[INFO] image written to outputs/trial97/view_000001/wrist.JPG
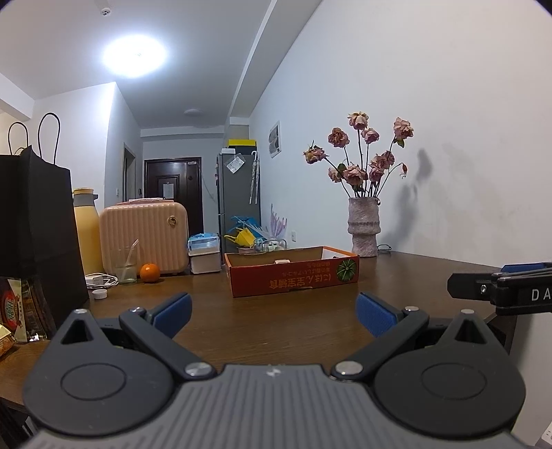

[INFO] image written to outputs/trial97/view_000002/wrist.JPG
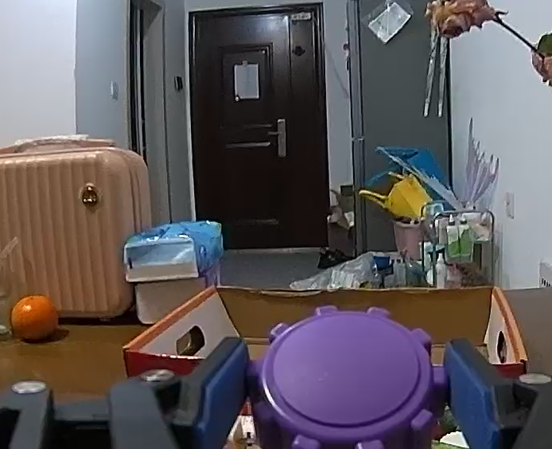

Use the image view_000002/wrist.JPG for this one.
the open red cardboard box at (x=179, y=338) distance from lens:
578 mm
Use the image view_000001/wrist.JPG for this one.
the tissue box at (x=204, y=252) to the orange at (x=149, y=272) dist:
191 mm
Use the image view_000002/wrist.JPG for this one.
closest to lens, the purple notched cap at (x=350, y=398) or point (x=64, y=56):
the purple notched cap at (x=350, y=398)
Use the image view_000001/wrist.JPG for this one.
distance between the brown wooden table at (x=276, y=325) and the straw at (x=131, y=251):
535 mm
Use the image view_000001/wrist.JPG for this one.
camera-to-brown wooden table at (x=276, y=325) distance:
405 mm
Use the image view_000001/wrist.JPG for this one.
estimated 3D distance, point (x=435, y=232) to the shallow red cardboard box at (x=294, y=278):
639 mm
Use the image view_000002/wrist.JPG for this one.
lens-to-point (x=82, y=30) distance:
2921 mm
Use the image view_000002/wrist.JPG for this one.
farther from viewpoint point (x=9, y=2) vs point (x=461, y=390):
point (x=9, y=2)
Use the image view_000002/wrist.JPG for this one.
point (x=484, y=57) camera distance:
2272 mm
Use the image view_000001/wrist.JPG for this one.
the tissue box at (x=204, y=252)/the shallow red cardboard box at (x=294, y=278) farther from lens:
the tissue box
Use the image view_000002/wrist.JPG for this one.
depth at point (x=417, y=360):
129 mm
